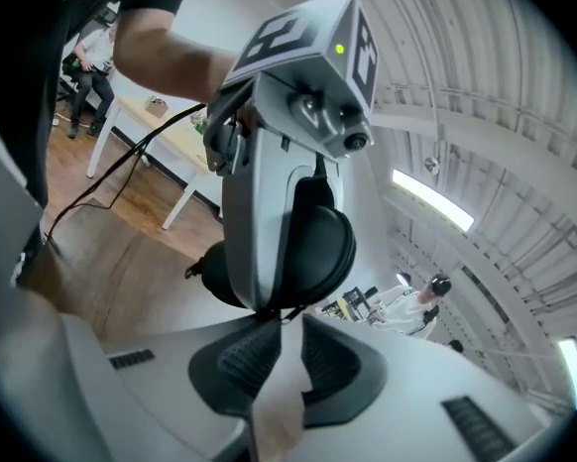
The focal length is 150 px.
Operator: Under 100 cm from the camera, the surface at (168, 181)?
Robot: no
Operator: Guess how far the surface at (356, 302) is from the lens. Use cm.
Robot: 323.0 cm
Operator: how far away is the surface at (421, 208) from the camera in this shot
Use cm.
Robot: 229.3 cm
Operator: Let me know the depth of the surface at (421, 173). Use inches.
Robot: 74.3 in
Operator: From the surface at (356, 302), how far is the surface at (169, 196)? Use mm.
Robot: 4181 mm
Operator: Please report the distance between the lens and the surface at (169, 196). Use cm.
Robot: 157.1 cm
